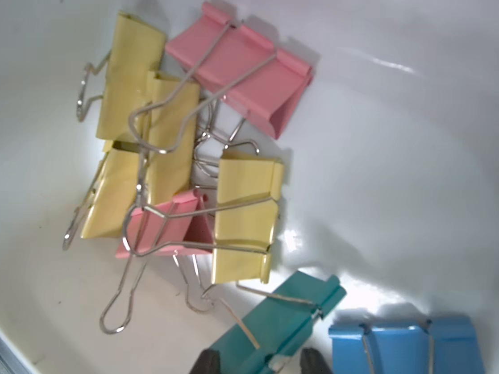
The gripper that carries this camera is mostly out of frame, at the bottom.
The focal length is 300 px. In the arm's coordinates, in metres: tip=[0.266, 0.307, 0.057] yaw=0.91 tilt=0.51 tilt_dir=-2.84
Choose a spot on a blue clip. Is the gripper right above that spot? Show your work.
Blue clip: pixel (409, 363)
Going straight down, the gripper lands at: (262, 369)
Gap right in the image ≈ 0.043 m
Gap up in the image ≈ -0.006 m
Image right, in the arm's axes = (cos(yaw), sin(yaw)) = (cos(0.91), sin(0.91)) = (0.614, 0.790)
Image up, in the arm's axes = (-sin(yaw), cos(yaw)) = (-0.790, 0.614)
Move = gap right * image right + gap up * image up = 0.043 * (0.614, 0.790) + (-0.006) * (-0.790, 0.614) = (0.031, 0.030) m
Goal = tip + move = (0.266, 0.307) + (0.031, 0.030) = (0.297, 0.337) m
Length of the move = sqrt(0.031^2 + 0.030^2) = 0.043 m
Lined up (within 0.02 m)? 0.043 >= 0.02, so no
